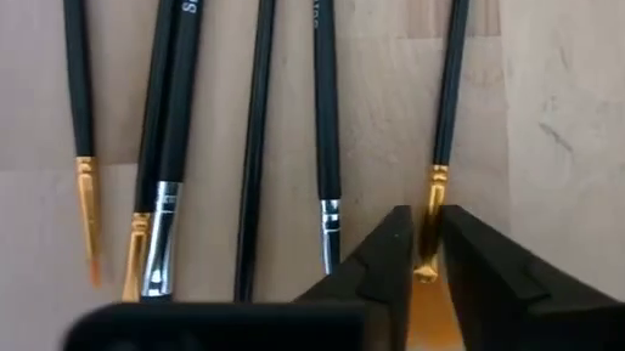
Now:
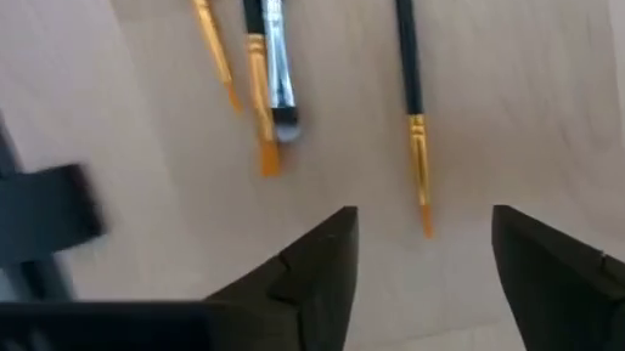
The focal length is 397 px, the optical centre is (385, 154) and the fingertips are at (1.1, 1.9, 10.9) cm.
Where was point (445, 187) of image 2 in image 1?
out of view
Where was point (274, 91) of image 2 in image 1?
[146, 279]
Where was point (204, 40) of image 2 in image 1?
[80, 210]
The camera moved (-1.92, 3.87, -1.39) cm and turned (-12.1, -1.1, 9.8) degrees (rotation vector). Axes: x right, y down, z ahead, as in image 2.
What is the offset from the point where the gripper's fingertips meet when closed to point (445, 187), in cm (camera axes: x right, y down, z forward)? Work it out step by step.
In image 1: out of view, so can't triangulate
Depth ≈ 12.6 cm
Right of the camera = (x - centre x) × depth / focal length = (445 - 385) × 12.6 / 397 = 1.9 cm
Down from the camera = (y - centre y) × depth / focal length = (187 - 154) × 12.6 / 397 = 1.0 cm
Offset = (right, down, depth) - fingertips = (1.9, 1.0, 12.6) - (1.1, 1.9, 10.9) = (0.8, -0.9, 1.7) cm
Between the fingers? no
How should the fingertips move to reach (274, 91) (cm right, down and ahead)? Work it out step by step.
In image 1: (146, 279)
Lens distortion: small
Corrected for the turn = (146, 279) rotated by (12.1, 1.1, -9.8) degrees = (184, 226)
Disparity in y = 226 - 91 = 135 px
Pixels from centre = 226 - 154 = 72 px
Depth = (focal length × move down - pixels from centre × move ahead) / disparity = (397 × 3.87 - 72 × (-1.39)) / 135 = (1536.39 - (-100.08)) / 135 = 1636.47 / 135 = 12.1 cm
Right of the camera = (x - centre x) × depth / focal length = (274 - 385) × 12.1 / 397 = -3.4 cm
Down from the camera = (y - centre y) × depth / focal length = (91 - 154) × 12.1 / 397 = -1.9 cm
Offset = (right, down, depth) - fingertips = (-3.4, -1.9, 12.1) - (1.1, 1.9, 10.9) = (-4.5, -3.8, 1.2) cm
Between the fingers? no
